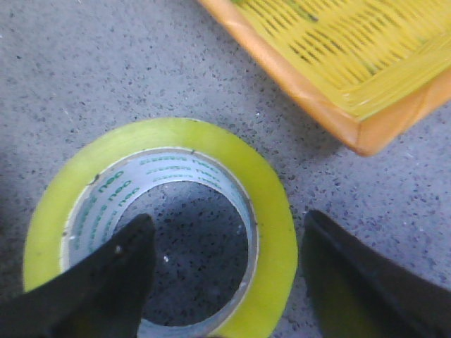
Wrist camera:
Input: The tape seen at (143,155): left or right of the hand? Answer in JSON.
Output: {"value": "left"}
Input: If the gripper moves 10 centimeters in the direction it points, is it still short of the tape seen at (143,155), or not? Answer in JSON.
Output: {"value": false}
